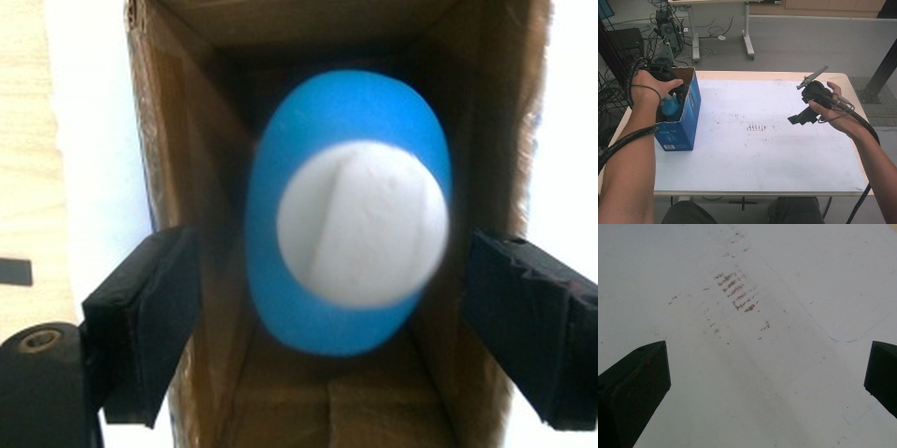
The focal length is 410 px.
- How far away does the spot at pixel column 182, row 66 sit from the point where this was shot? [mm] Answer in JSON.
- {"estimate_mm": 126}
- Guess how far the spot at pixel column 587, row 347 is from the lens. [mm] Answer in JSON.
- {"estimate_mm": 65}
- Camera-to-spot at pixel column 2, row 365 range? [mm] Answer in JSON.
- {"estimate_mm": 56}
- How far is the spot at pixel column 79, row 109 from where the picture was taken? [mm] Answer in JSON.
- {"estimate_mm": 273}
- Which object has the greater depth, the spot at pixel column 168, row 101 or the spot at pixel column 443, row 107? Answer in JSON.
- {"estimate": "spot at pixel column 443, row 107"}
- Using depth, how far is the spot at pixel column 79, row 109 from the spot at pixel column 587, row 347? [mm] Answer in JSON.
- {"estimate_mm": 302}
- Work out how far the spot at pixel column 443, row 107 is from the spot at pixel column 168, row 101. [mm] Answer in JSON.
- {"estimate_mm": 103}
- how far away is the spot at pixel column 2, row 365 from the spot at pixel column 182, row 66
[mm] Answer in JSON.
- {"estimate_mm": 99}
